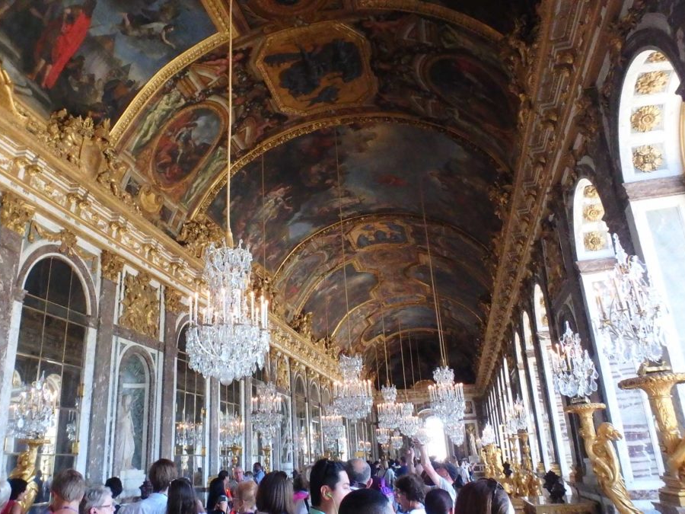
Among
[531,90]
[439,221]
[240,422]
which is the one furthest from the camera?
[439,221]

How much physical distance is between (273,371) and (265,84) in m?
10.6

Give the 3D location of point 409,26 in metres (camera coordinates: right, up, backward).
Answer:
(1.26, 4.36, -10.15)

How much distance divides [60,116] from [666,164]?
910 cm

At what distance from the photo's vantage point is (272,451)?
57.2ft

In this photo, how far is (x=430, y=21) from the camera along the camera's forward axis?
974 centimetres

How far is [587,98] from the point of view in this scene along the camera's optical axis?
21.2ft

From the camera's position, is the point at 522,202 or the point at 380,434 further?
the point at 380,434

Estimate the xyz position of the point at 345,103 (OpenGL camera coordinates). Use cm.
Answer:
(7, 373, -1312)

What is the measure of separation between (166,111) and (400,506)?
9.58m

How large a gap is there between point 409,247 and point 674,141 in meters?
17.4

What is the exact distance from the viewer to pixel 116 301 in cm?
1043

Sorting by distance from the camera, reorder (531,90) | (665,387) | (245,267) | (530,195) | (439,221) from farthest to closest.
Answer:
(439,221)
(530,195)
(531,90)
(245,267)
(665,387)

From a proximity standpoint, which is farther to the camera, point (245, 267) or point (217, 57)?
point (217, 57)

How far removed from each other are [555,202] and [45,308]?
27.6 feet

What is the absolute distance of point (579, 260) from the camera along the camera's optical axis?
786 cm

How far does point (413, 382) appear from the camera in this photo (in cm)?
4298

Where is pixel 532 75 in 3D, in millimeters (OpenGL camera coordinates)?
(2752, 2625, -7747)

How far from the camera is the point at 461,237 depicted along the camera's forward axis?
19.3m

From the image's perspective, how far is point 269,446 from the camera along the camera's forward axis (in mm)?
16317

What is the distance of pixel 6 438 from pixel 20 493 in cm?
195

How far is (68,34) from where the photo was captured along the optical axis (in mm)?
8800

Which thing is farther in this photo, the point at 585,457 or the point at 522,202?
the point at 522,202
